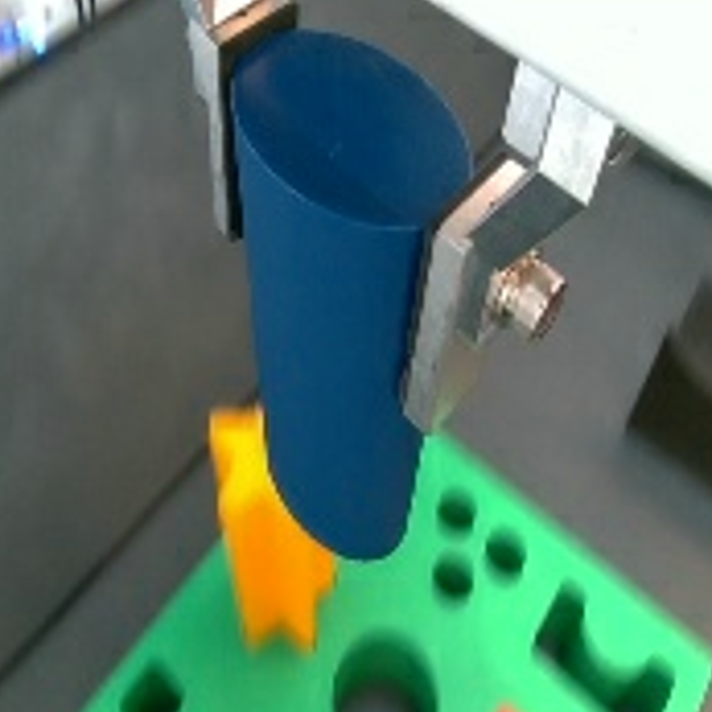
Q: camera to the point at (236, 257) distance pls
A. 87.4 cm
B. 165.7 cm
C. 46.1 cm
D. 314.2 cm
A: C
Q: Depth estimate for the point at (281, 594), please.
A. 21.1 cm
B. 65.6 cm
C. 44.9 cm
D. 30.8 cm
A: D
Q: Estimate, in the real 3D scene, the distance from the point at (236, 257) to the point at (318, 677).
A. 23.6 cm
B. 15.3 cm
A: A
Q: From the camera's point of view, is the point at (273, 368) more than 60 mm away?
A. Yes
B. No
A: A
